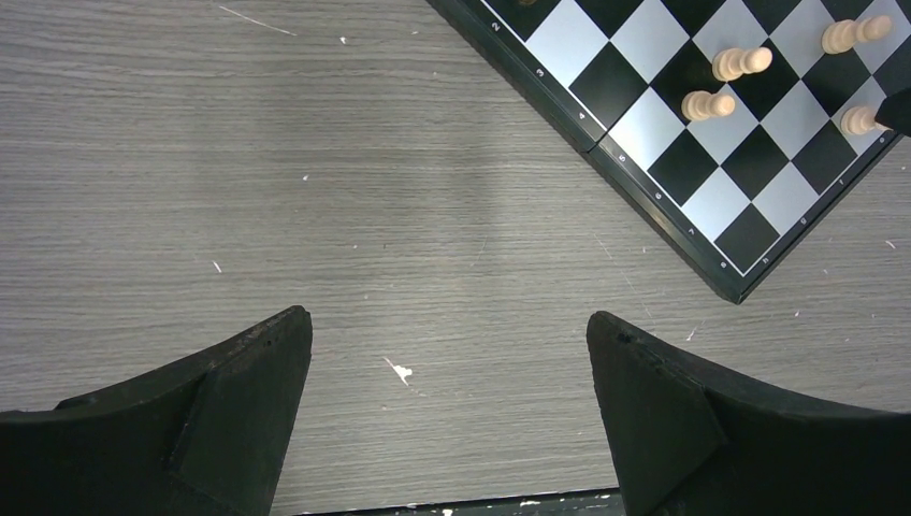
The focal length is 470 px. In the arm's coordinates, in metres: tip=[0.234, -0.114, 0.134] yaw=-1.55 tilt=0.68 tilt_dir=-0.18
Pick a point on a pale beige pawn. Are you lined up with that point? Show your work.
Pale beige pawn: at (738, 61)
Going straight down, the gripper lands at: (417, 248)
Error right in the image ≈ 0.160 m
Error up in the image ≈ 0.099 m
Image right, in the arm's axes = (cos(yaw), sin(yaw)) = (cos(-1.55), sin(-1.55)) = (0.021, -1.000)
Image up, in the arm's axes = (-sin(yaw), cos(yaw)) = (1.000, 0.021)
Move = error right · image right + error up · image up = 0.160 · (0.021, -1.000) + 0.099 · (1.000, 0.021) = (0.102, -0.158) m
New position = tip + move = (0.234, -0.114) + (0.102, -0.158) = (0.336, -0.272) m
Length of the move = √(0.102² + (-0.158)²) = 0.188 m
Lined up (within 0.02 m)? 0.188 ≥ 0.02, so no
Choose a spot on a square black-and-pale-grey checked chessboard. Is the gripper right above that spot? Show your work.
Square black-and-pale-grey checked chessboard: at (732, 180)
Going straight down, the gripper lands at: (417, 248)
Error right in the image ≈ 0.179 m
Error up in the image ≈ 0.039 m
Image right, in the arm's axes = (cos(yaw), sin(yaw)) = (cos(-1.55), sin(-1.55)) = (0.021, -1.000)
Image up, in the arm's axes = (-sin(yaw), cos(yaw)) = (1.000, 0.021)
Move = error right · image right + error up · image up = 0.179 · (0.021, -1.000) + 0.039 · (1.000, 0.021) = (0.043, -0.178) m
New position = tip + move = (0.234, -0.114) + (0.043, -0.178) = (0.277, -0.292) m
Length of the move = √(0.043² + (-0.178)²) = 0.183 m
Lined up (within 0.02 m)? 0.183 ≥ 0.02, so no
